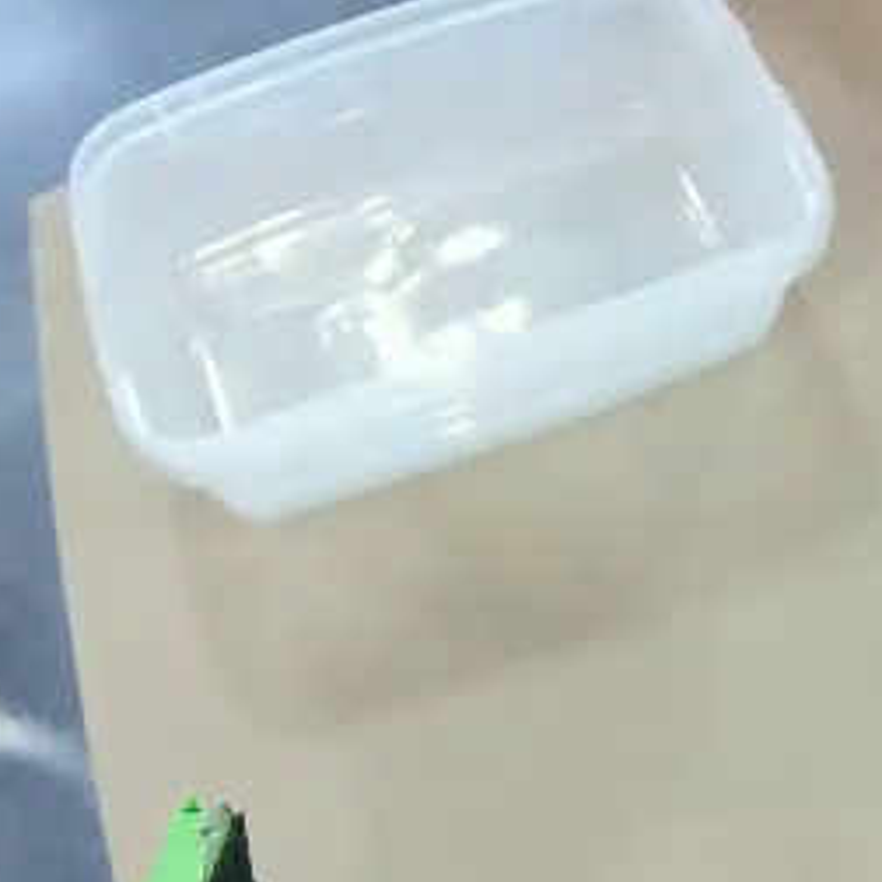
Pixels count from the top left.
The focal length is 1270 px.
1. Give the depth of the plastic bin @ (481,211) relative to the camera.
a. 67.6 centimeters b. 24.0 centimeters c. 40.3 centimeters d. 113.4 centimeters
a.
